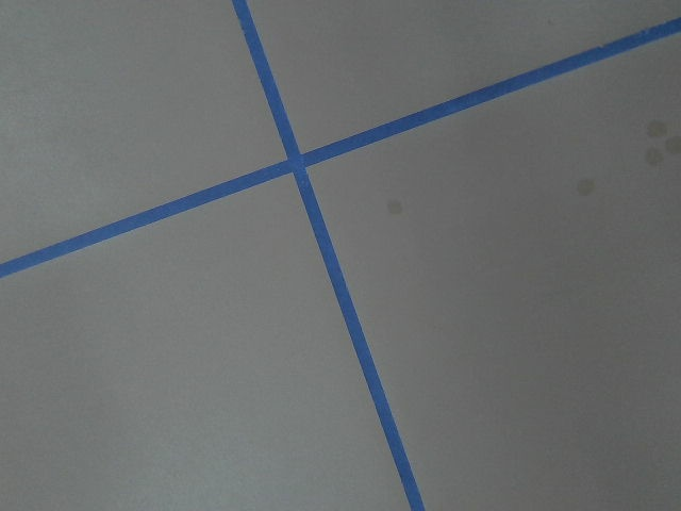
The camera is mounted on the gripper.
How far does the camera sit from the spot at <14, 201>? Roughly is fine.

0.38 m

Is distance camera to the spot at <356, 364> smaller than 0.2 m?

no

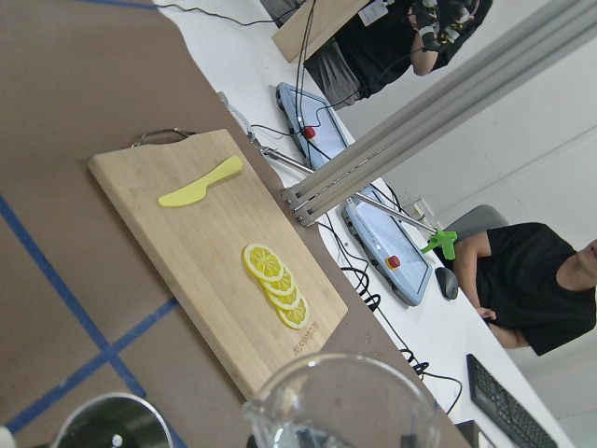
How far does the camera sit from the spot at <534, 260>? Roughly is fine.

1.61 m

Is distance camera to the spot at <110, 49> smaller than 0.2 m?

no

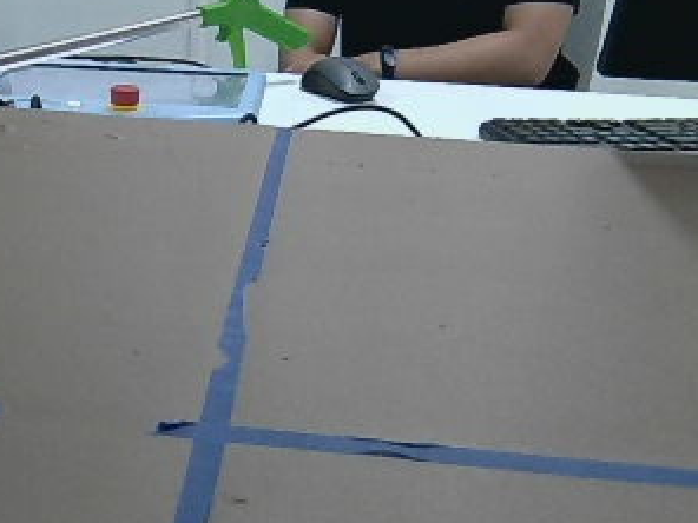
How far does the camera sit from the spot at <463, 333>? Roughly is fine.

0.44 m

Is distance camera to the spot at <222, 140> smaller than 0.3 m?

no

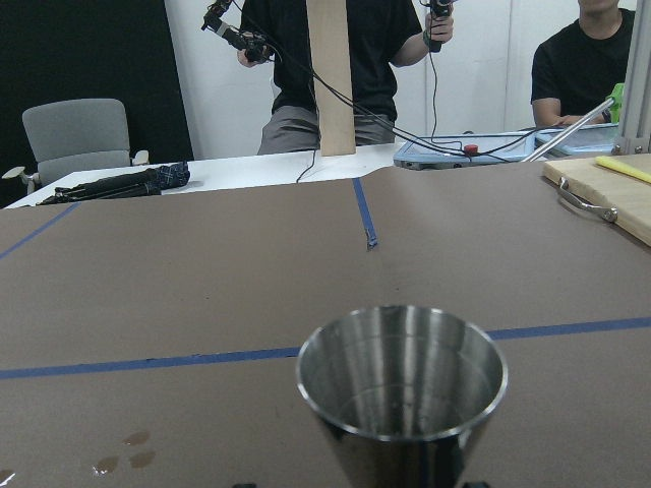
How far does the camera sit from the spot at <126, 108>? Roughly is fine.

2.29 m

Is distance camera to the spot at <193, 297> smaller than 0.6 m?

yes

